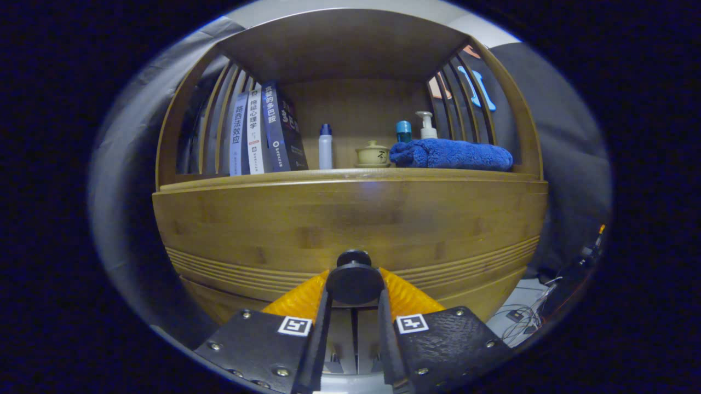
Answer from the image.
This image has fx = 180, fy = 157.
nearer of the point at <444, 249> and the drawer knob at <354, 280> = The drawer knob at <354, 280>.
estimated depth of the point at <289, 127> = 0.37 m.
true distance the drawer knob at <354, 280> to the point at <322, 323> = 0.04 m.
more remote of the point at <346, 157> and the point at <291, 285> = The point at <346, 157>.
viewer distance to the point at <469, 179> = 0.13 m.
